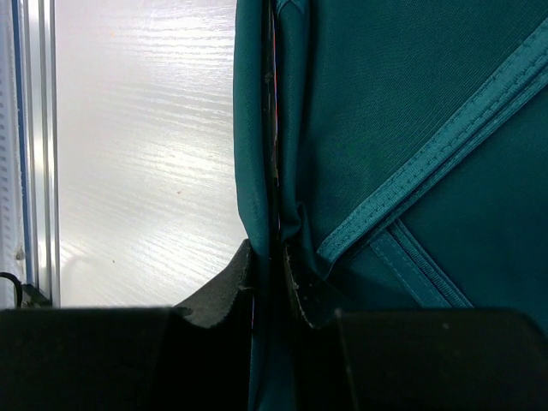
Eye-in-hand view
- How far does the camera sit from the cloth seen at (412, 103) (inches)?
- Roughly 4.4in
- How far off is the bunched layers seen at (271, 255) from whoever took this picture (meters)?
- Roughly 0.134m
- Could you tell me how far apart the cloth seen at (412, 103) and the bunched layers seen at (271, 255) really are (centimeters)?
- Roughly 7.6cm
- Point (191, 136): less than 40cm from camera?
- Yes
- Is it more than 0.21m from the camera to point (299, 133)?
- No
